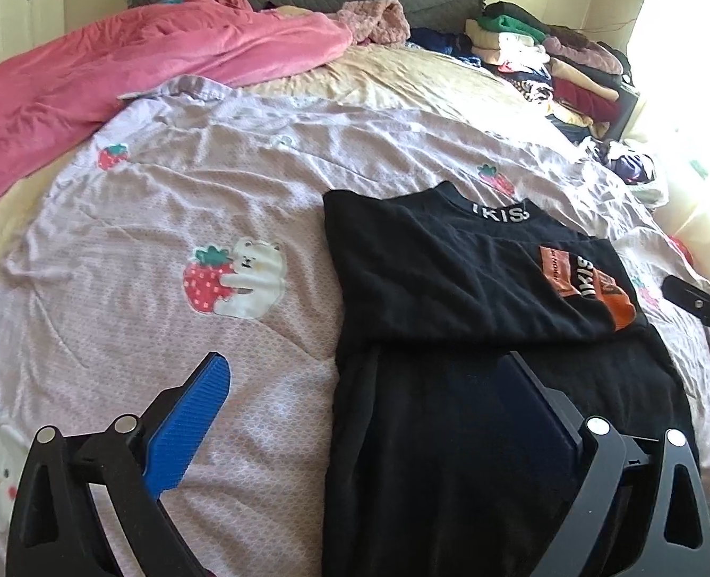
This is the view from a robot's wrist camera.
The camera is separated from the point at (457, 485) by 17cm.
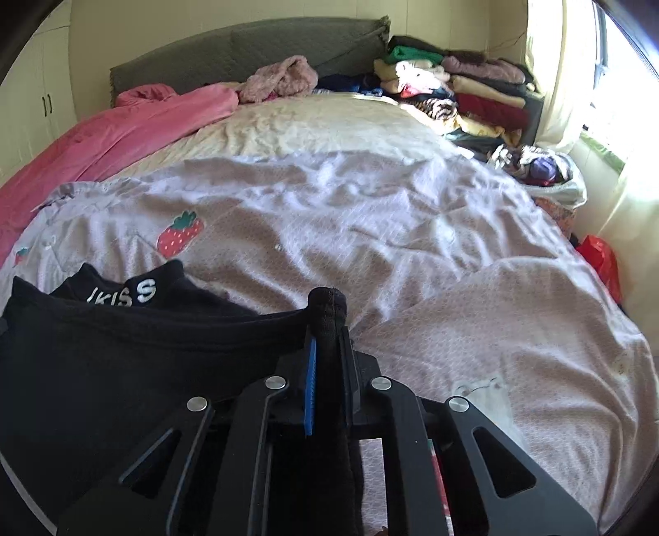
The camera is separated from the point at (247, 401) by 6cm.
